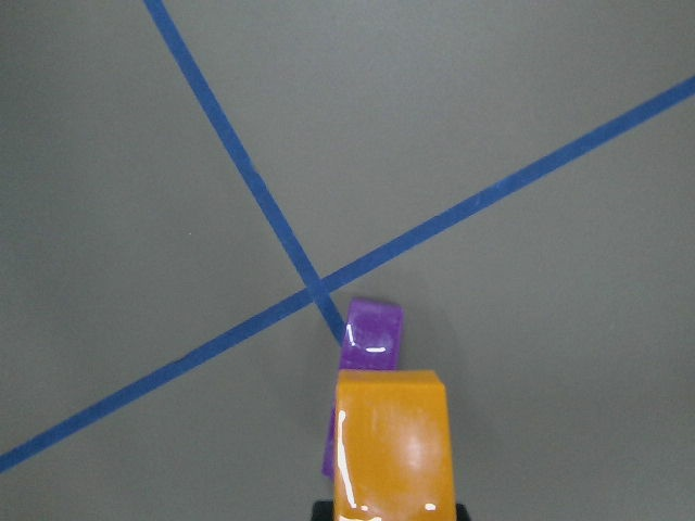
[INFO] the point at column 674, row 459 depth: 0.29 metres
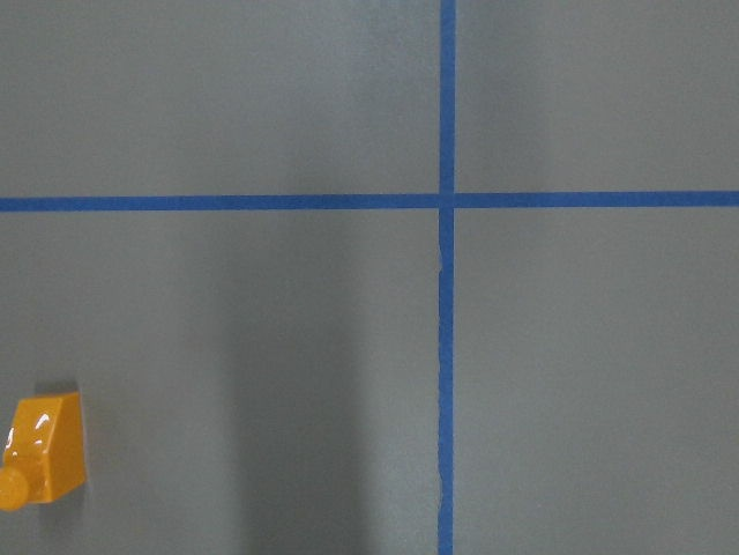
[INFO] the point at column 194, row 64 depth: 0.37 metres
